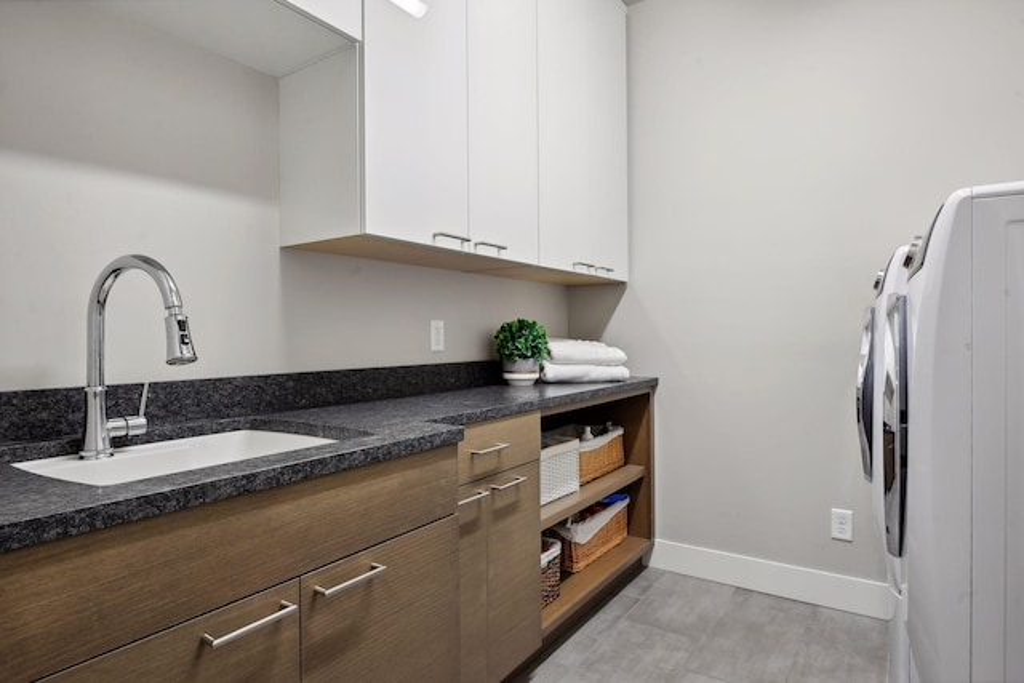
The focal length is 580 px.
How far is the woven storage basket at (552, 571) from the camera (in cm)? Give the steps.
Edges: (546, 536), (546, 607)
Actual size ≈ 24.2 cm
Size in the image = 607 - 536 = 71 px
Depth = focal length · actual size / size in the image = 580 · 24.2 / 71 = 197.7 cm
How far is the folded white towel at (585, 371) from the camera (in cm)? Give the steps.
Edges: (540, 372), (629, 372)
Actual size ≈ 35.9 cm
Size in the image = 629 - 540 = 89 px
Depth = focal length · actual size / size in the image = 580 · 35.9 / 89 = 234.0 cm
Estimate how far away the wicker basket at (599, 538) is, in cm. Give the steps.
Edges: (562, 555), (627, 527)
Actual size ≈ 28.6 cm
Size in the image = √((627 - 562)² + (555 - 527)²) = 71 px
Depth = focal length · actual size / size in the image = 580 · 28.6 / 71 = 233.6 cm
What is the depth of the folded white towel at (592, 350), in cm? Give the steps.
Edges: (549, 351), (625, 353)
Actual size ≈ 31.5 cm
Size in the image = √((625 - 549)² + (353 - 351)²) = 76 px
Depth = focal length · actual size / size in the image = 580 · 31.5 / 76 = 240.4 cm
